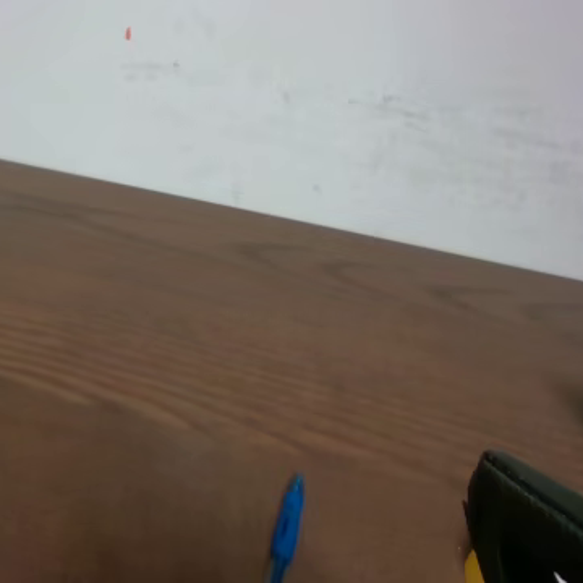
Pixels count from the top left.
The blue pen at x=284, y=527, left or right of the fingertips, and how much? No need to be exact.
right by 3 centimetres
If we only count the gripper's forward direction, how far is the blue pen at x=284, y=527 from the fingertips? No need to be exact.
~12 centimetres
